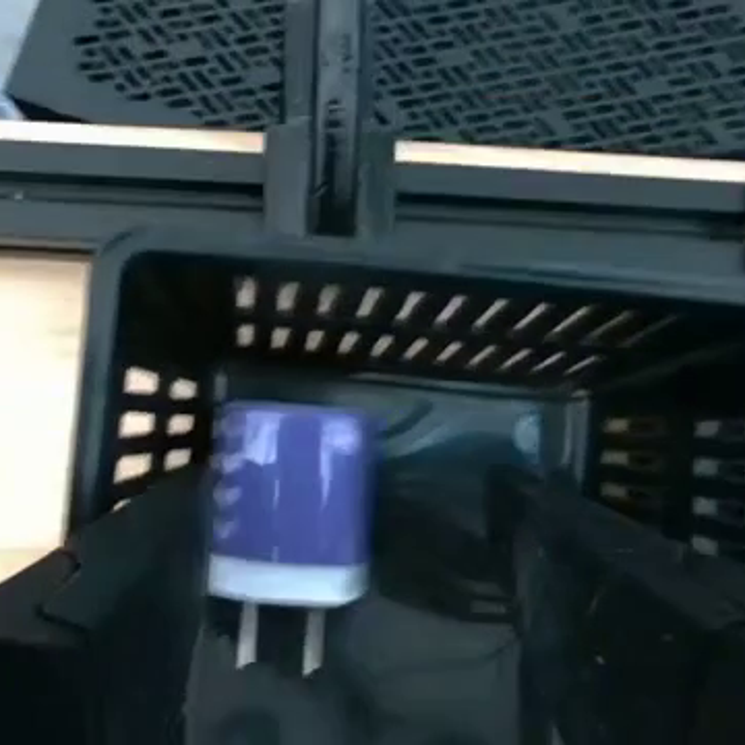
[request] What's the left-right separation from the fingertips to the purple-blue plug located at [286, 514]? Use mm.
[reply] left 10
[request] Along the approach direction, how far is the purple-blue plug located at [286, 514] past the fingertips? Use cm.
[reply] 0.6
